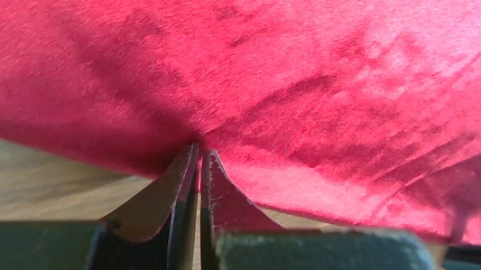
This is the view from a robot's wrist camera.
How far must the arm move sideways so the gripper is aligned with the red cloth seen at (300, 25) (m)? Looks like 0.042 m to the right.
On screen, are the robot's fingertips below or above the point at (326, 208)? The robot's fingertips appear above the point at (326, 208) in the picture.
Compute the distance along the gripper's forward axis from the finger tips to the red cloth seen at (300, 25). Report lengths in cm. 3.7 cm more.
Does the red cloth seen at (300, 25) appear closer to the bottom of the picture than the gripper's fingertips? No.
